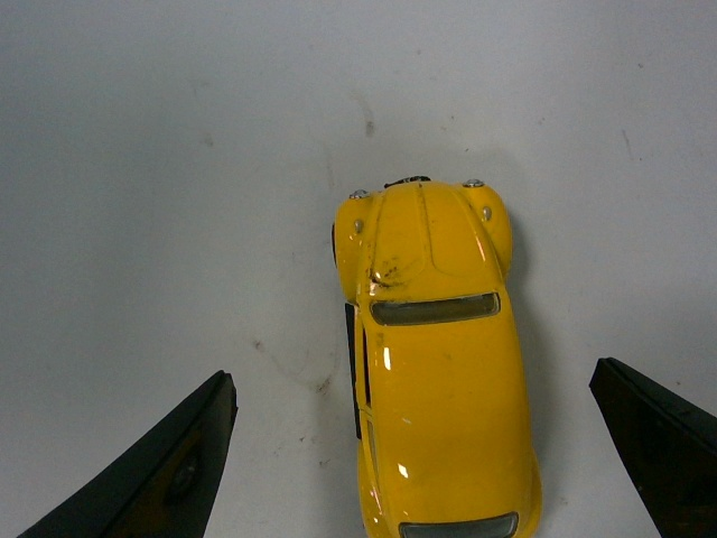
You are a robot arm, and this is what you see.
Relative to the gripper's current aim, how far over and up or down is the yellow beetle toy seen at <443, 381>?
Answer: 1.1 centimeters to the right, then 0.2 centimeters down
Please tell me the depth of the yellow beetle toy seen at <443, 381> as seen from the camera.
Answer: About 10.2 centimeters
